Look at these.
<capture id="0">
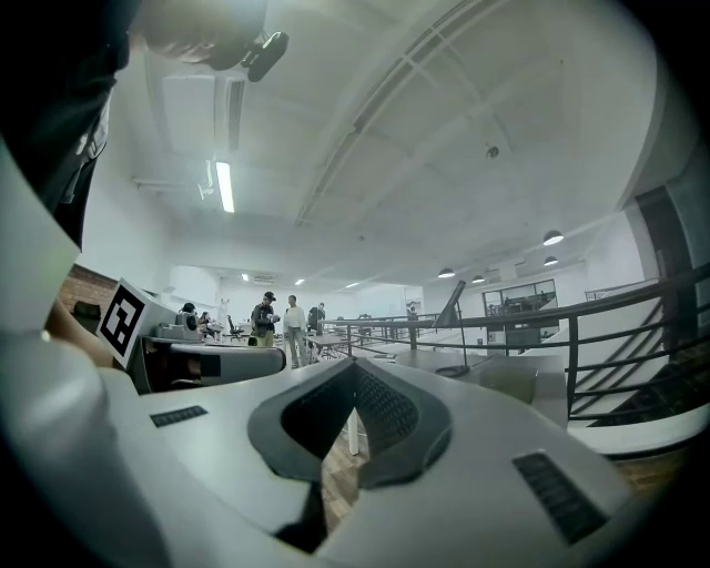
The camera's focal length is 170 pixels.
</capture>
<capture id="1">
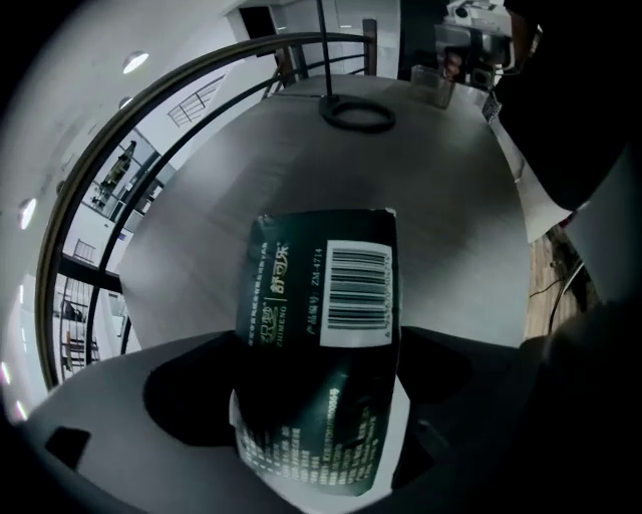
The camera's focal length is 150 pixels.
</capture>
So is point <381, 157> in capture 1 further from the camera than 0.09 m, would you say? yes
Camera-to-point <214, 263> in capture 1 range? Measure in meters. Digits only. 0.2
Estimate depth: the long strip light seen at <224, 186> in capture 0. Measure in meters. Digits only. 1.9
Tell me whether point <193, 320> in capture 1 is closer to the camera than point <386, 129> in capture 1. yes
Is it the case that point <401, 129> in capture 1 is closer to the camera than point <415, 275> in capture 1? no
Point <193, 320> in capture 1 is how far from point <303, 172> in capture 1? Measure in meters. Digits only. 0.3
